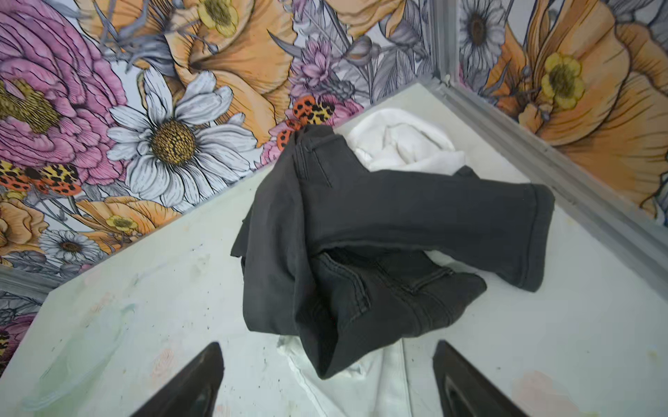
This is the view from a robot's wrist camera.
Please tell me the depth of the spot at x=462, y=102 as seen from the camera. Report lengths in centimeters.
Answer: 42 cm
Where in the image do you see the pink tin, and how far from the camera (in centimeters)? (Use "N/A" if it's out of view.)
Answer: N/A
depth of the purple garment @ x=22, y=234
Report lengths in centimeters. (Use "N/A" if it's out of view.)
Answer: N/A
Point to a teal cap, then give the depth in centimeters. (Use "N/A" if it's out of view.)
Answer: N/A
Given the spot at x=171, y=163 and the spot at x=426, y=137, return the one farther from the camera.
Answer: The spot at x=171, y=163
